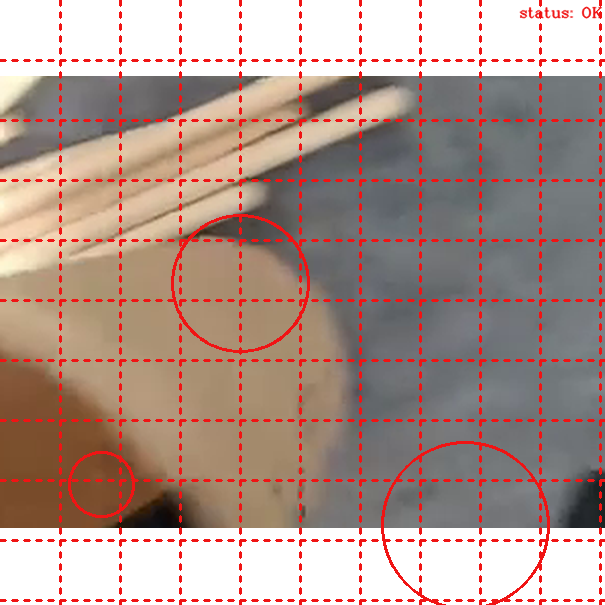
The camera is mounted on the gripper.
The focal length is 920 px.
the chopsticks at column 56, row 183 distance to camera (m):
0.176
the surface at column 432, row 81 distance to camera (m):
0.175
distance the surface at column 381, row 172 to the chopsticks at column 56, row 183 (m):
0.062
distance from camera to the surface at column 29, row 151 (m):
0.178
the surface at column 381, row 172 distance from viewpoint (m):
0.179
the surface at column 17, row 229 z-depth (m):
0.178
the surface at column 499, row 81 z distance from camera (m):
0.175
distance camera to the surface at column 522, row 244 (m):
0.181
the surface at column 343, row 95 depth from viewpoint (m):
0.176
